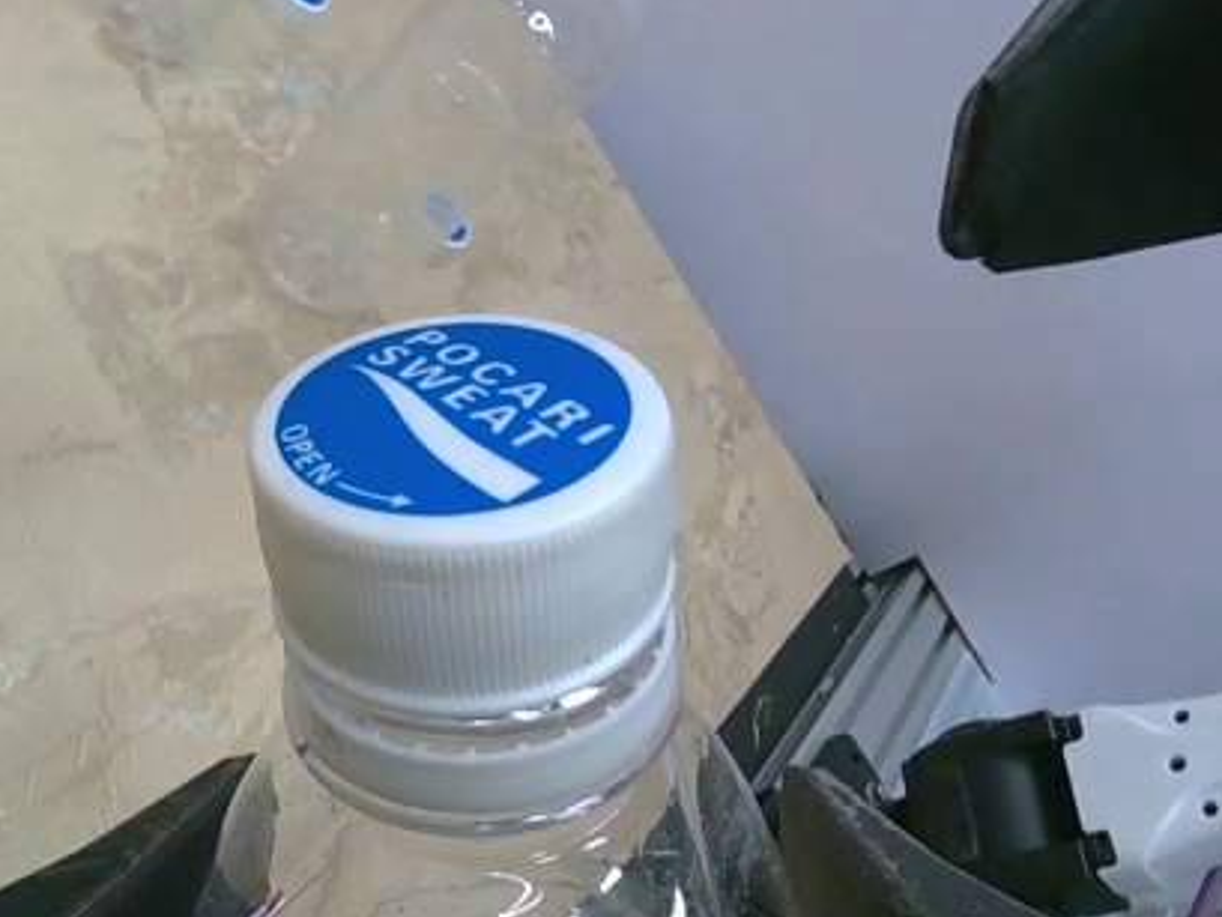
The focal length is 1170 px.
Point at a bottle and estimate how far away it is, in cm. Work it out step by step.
Position in the image: (527, 25)
Endpoints: (415, 15), (548, 139)
Apparent span = sqrt((548 - 415)^2 + (139 - 15)^2) = 182 px
Physical span: about 6.2 cm
Depth = focal length * physical span / apparent span = 1170 * 6.2 / 182 = 39.9 cm
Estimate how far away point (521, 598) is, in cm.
7.4
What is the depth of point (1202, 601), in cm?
68.5
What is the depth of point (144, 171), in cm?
42.9
